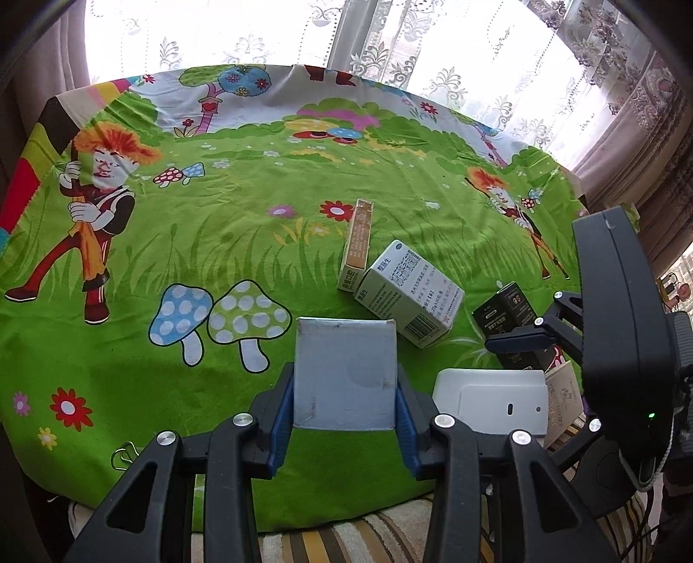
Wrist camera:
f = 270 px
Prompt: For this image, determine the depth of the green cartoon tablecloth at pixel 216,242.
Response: 20.3 cm

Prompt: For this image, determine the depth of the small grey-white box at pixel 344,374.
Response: 10.1 cm

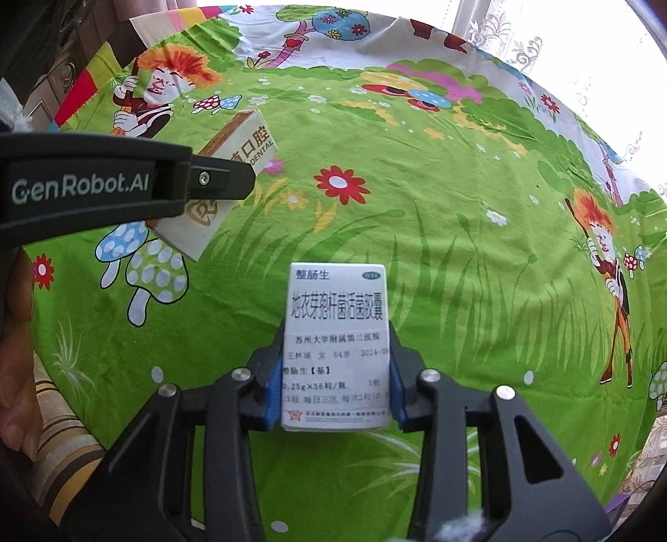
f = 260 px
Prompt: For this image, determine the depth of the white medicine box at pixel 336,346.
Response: 9.2 cm

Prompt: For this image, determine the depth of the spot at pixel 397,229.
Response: 16.4 cm

